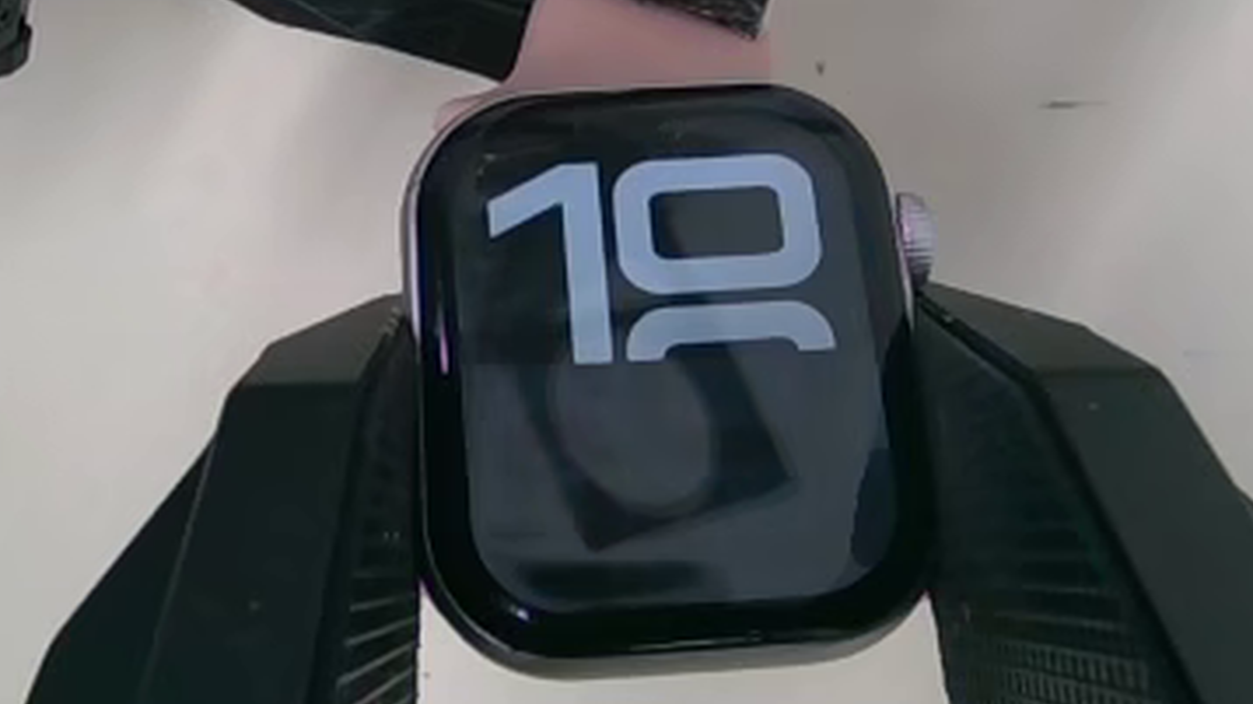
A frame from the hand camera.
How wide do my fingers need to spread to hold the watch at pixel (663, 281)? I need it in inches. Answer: Around 1.3 inches across.
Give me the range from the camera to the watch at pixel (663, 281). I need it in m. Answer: 0.091 metres.
